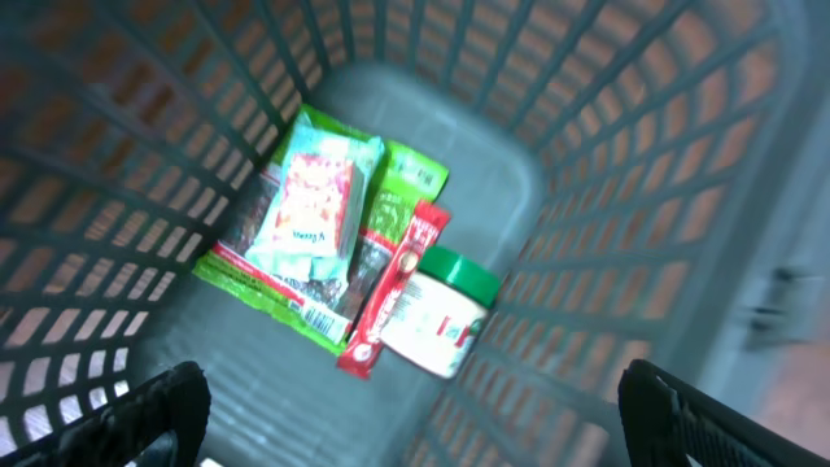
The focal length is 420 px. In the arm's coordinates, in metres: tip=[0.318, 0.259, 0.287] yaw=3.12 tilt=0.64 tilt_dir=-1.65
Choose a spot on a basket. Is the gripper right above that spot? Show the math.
Basket: at (623, 183)
Where the gripper would land: (401, 331)
Offset right in the image ≈ 0.129 m
Offset up in the image ≈ 0.093 m
Image right, in the arm's axes = (cos(yaw), sin(yaw)) = (cos(3.12), sin(3.12)) = (-1.000, 0.022)
Image up, in the arm's axes = (-sin(yaw), cos(yaw)) = (-0.022, -1.000)
Move = offset right * image right + offset up * image up = 0.129 * (-1.000, 0.022) + 0.093 * (-0.022, -1.000) = (-0.131, -0.090) m
New position = tip + move = (0.318, 0.259) + (-0.131, -0.090) = (0.187, 0.169) m
Distance to move = sqrt((-0.131)^2 + (-0.090)^2) = 0.159 m
Lined up (within 0.02 m)? 0.159 >= 0.02, so no
